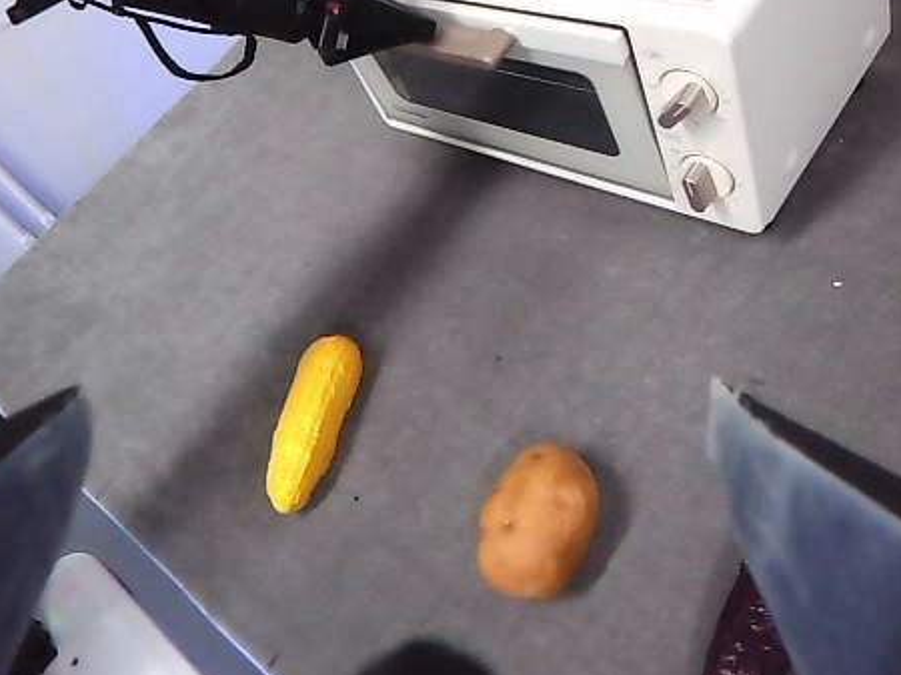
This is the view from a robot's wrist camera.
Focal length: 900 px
Getting the TCP in line with the potato @ <537, 527> takes 7.1 centimetres to the right and 26.3 centimetres down.
The potato @ <537, 527> lies ahead of the gripper tips, along the gripper axis, by 29.7 centimetres.
